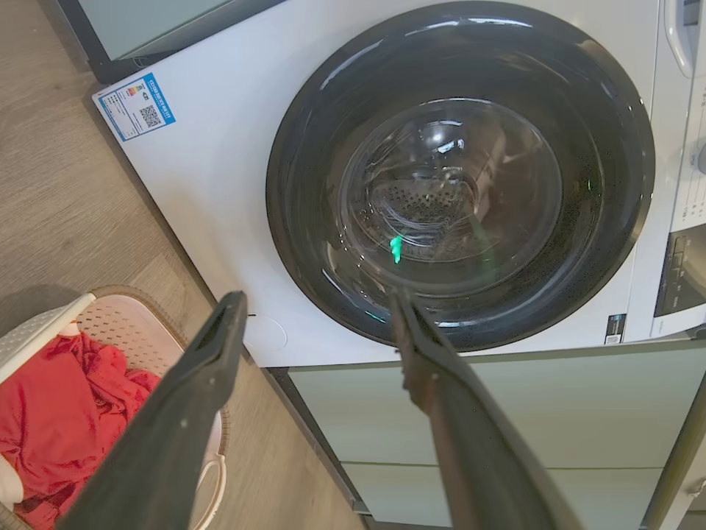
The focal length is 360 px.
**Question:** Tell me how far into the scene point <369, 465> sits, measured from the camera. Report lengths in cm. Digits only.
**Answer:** 104.4

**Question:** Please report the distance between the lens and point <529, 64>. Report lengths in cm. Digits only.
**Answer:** 36.2

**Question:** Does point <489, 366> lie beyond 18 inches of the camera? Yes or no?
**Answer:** yes

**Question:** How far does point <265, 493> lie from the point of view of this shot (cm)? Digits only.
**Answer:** 81.7

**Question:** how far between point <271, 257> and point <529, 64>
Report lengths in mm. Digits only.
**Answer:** 440

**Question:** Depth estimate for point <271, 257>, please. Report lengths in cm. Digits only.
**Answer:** 60.4

